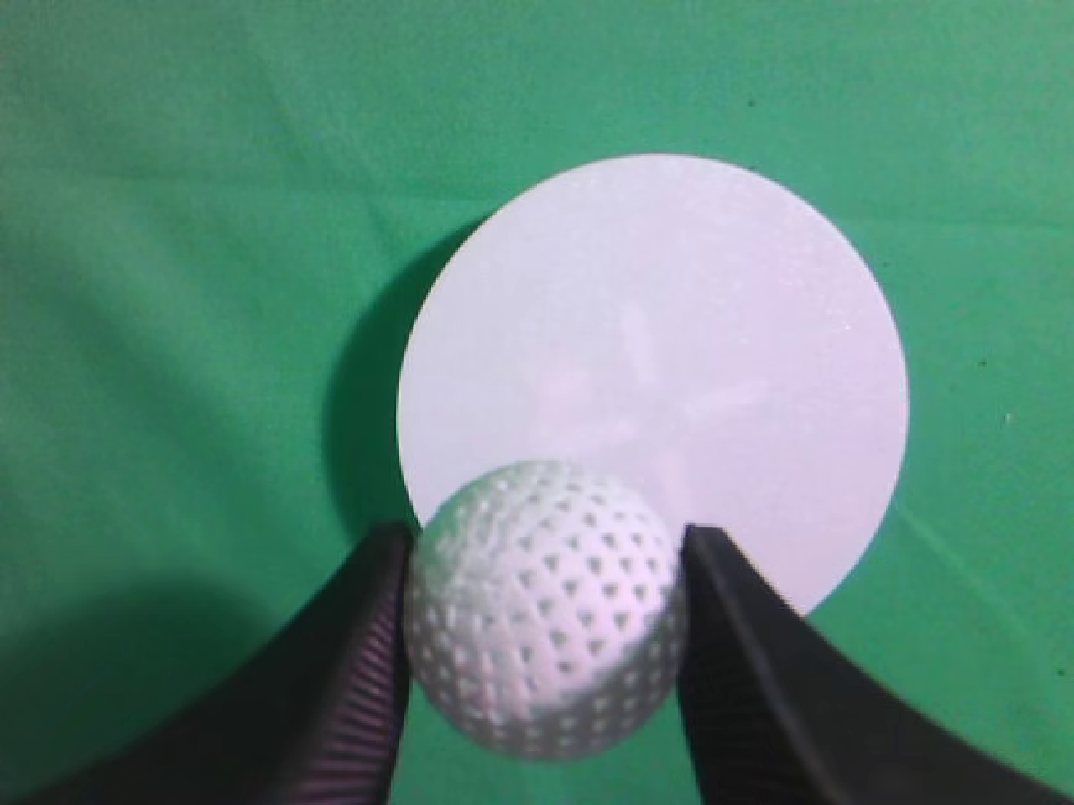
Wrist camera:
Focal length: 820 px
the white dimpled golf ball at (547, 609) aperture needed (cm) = 3
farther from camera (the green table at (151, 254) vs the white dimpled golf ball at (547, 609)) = green table
